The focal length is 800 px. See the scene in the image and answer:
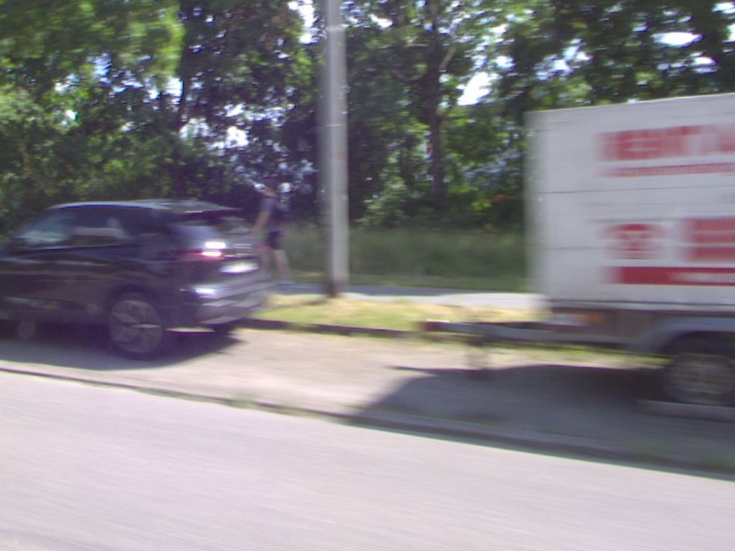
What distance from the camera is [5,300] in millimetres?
9017

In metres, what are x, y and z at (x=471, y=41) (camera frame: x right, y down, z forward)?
(3.32, -7.37, 26.61)

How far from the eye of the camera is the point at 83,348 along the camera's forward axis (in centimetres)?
905

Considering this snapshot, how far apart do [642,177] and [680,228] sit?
45cm

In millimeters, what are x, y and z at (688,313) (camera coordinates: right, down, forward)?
(2363, 261, 6558)

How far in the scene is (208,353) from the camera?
28.7ft

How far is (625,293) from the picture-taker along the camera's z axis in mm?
6735

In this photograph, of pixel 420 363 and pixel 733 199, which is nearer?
pixel 733 199

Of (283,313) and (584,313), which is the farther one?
(283,313)

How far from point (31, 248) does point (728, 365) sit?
7198mm

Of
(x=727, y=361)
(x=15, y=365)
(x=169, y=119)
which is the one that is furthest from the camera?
(x=169, y=119)

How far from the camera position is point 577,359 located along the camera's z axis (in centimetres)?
846

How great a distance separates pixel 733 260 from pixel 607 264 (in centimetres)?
85

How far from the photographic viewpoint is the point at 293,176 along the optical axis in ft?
103

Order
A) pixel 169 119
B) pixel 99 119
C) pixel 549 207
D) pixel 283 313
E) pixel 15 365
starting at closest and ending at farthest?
pixel 549 207 < pixel 15 365 < pixel 283 313 < pixel 169 119 < pixel 99 119

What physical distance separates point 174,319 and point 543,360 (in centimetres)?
376

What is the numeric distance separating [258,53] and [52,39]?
52.9ft

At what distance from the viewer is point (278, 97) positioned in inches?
1188

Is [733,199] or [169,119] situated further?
[169,119]

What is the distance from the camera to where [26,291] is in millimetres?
8891

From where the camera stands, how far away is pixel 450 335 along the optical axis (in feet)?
26.3

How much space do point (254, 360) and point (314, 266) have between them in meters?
7.88

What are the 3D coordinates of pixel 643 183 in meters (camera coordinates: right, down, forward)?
(2.08, -0.70, 6.57)
